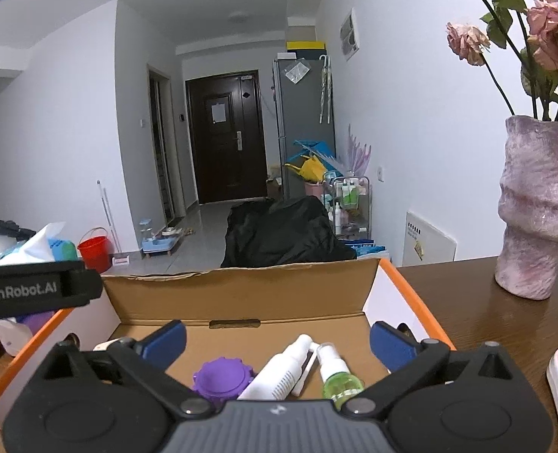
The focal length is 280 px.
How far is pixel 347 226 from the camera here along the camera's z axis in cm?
187.4

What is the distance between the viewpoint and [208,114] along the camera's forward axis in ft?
13.834

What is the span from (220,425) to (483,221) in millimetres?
930

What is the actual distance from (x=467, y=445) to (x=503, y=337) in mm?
290

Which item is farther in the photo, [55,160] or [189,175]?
[189,175]

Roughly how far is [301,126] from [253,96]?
6.437 ft

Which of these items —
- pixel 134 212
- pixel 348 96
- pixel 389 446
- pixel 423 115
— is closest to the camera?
pixel 389 446

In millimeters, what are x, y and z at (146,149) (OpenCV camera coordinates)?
(-1461, -894, 2837)

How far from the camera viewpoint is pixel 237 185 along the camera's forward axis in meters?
4.574

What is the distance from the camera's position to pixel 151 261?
96.46 inches

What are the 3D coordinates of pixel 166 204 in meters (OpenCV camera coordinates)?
(-1.428, -0.298, 3.412)

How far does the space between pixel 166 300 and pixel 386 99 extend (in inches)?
59.59

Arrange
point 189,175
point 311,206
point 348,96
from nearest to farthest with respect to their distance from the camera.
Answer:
point 311,206 < point 348,96 < point 189,175

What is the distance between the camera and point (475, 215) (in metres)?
0.755

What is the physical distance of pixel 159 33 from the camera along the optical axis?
2955mm

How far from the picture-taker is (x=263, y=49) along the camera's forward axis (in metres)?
3.865

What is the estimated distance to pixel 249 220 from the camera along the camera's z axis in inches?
53.30

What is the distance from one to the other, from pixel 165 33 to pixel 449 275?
4.286 metres

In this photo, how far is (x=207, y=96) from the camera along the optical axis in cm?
412.1

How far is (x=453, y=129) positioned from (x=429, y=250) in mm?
504

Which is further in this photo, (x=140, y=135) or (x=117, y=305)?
(x=140, y=135)

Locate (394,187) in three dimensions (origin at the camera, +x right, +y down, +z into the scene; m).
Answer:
(0.616, -0.220, 1.424)

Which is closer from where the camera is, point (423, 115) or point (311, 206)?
point (423, 115)
